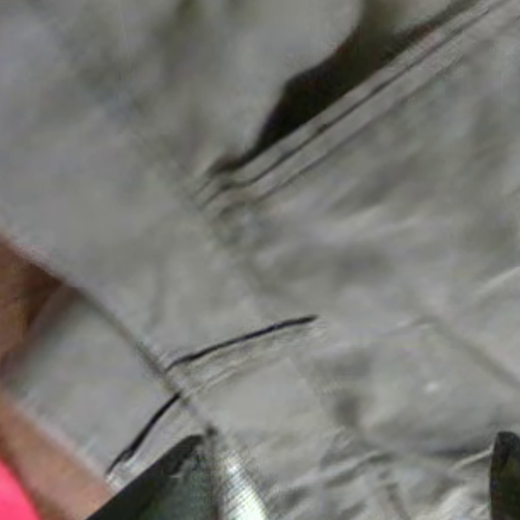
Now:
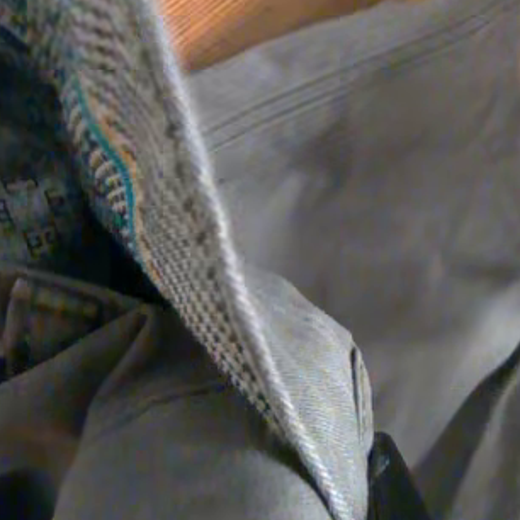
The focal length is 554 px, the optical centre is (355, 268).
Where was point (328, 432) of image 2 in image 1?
moved
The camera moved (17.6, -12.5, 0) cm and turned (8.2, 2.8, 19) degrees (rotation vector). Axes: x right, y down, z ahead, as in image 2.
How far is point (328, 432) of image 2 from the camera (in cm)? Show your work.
Match in image 1: it moved, so can't triangulate
Estimated depth ≈ 7.8 cm
